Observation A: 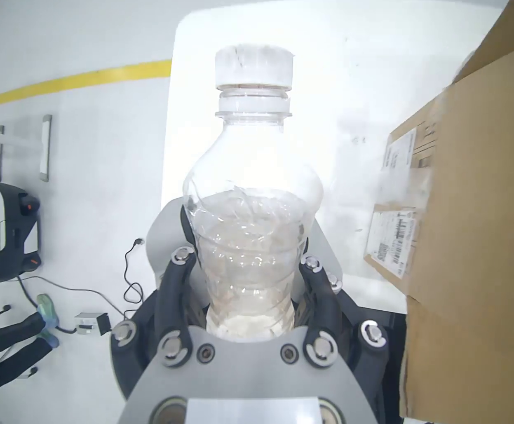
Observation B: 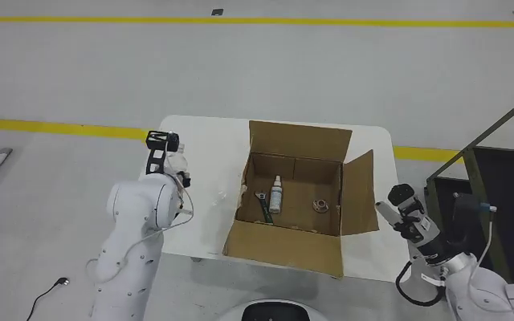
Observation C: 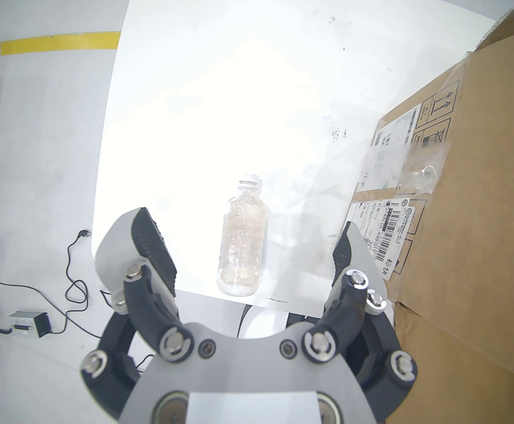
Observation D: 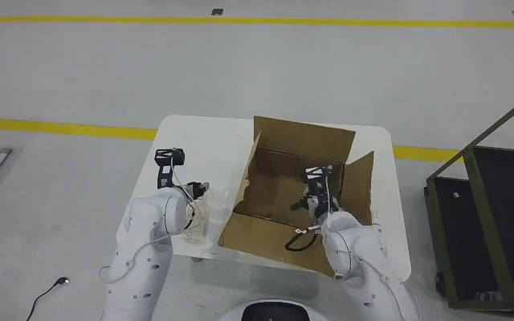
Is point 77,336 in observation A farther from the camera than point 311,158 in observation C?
yes
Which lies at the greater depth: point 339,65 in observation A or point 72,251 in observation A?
point 72,251 in observation A
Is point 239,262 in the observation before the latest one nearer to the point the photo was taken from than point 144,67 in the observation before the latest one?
yes
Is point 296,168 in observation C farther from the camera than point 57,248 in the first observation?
no
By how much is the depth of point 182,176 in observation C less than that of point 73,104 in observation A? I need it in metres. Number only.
0.89
